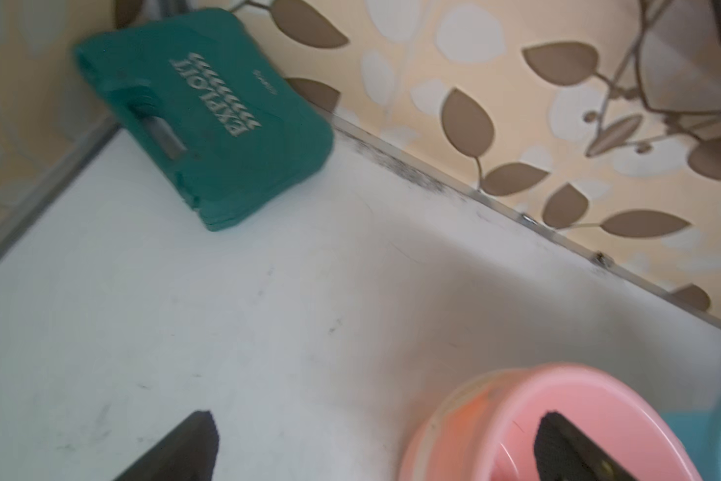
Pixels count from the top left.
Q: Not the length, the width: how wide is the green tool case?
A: 0.25 m
